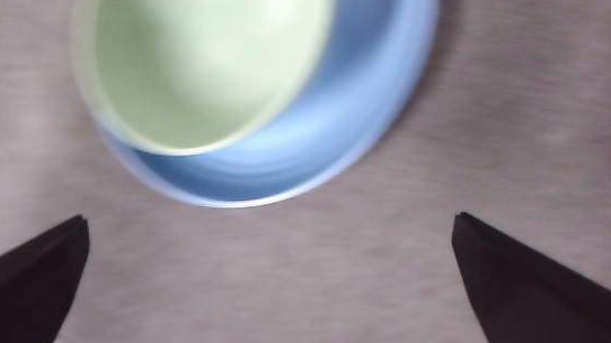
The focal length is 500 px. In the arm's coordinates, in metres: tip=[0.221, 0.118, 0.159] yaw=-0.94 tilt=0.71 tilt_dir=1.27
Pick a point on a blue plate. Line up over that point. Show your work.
Blue plate: at (361, 87)
Spot straight below the gripper: (397, 219)
Gap right in the picture ≈ -0.014 m
Gap up in the picture ≈ 0.066 m
Picture right, in the arm's axes = (cos(yaw), sin(yaw)) = (cos(-0.94), sin(-0.94)) = (0.590, -0.808)
Picture up, in the arm's axes = (-sin(yaw), cos(yaw)) = (0.808, 0.590)
Move = gap right × picture right + gap up × picture up = -0.014 × (0.590, -0.808) + 0.066 × (0.808, 0.590) = (0.045, 0.050) m
Goal = tip + move = (0.221, 0.118) + (0.045, 0.050) = (0.266, 0.168) m
Length of the move = √(0.045² + 0.050²) = 0.067 m
Lined up before moving (within 0.02 m)? 0.067 ≥ 0.02, so no
